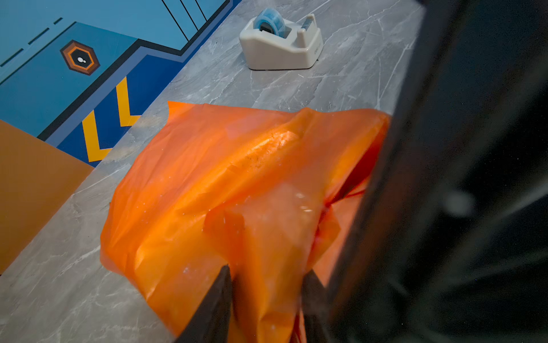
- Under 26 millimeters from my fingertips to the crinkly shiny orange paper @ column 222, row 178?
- No
